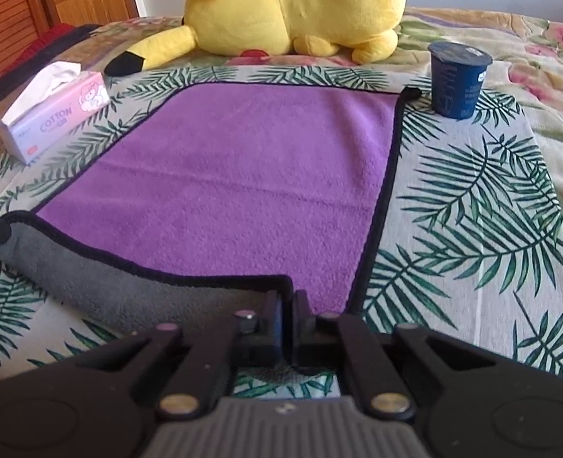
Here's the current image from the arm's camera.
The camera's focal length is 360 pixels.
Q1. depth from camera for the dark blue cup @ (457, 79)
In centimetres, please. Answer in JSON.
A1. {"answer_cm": 28.7}

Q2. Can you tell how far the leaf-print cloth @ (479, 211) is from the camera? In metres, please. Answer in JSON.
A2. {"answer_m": 0.231}

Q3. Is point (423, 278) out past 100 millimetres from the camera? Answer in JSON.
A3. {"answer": true}

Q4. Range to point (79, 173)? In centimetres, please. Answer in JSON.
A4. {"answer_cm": 31.4}

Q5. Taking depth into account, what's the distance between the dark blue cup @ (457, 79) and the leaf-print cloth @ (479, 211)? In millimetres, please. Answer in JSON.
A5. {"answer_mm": 140}

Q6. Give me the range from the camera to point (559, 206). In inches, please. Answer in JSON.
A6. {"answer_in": 8.8}

